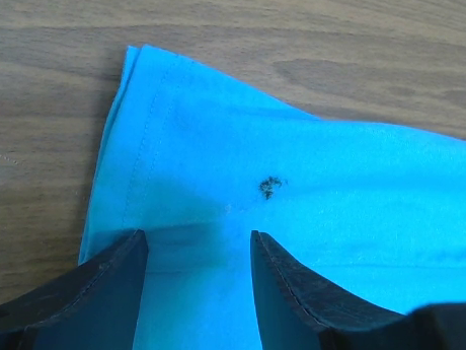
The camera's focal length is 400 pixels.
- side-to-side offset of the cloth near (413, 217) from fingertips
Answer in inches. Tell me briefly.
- Just about 4.4 inches right.
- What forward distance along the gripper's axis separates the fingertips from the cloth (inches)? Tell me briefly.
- 1.6 inches from the fingertips.
